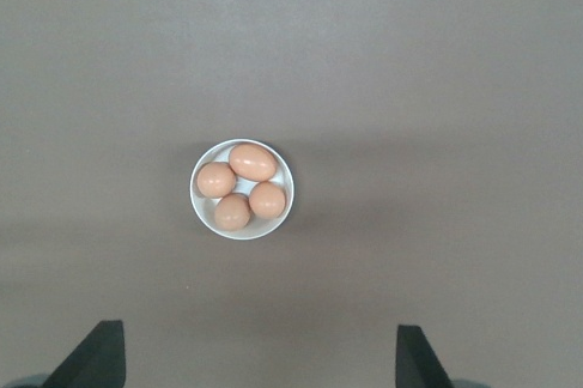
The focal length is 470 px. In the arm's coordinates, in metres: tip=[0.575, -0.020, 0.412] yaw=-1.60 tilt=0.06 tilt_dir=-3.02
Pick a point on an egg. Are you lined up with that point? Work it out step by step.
Egg: pixel (250, 161)
Where the gripper would land: (279, 161)
Error right in the image ~ -0.033 m
Error up in the image ~ 0.001 m
Image right, in the arm's axes = (cos(yaw), sin(yaw)) = (cos(-1.60), sin(-1.60)) = (-0.029, -1.000)
Image up, in the arm's axes = (-sin(yaw), cos(yaw)) = (1.000, -0.029)
Move = error right * image right + error up * image up = -0.033 * (-0.029, -1.000) + 0.001 * (1.000, -0.029) = (0.002, 0.033) m
New position = tip + move = (0.575, -0.020) + (0.002, 0.033) = (0.577, 0.013) m
Length of the move = sqrt(0.002**2 + 0.033**2) = 0.033 m
Lined up (within 0.02 m)? 0.033 >= 0.02, so no
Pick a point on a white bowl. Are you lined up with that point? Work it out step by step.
White bowl: pixel (259, 226)
Where the gripper would land: (279, 161)
Error right in the image ~ -0.026 m
Error up in the image ~ -0.081 m
Image right, in the arm's axes = (cos(yaw), sin(yaw)) = (cos(-1.60), sin(-1.60)) = (-0.029, -1.000)
Image up, in the arm's axes = (-sin(yaw), cos(yaw)) = (1.000, -0.029)
Move = error right * image right + error up * image up = -0.026 * (-0.029, -1.000) + (-0.081) * (1.000, -0.029) = (-0.080, 0.028) m
New position = tip + move = (0.575, -0.020) + (-0.080, 0.028) = (0.495, 0.008) m
Length of the move = sqrt((-0.080)**2 + 0.028**2) = 0.085 m
Lined up (within 0.02 m)? 0.085 >= 0.02, so no
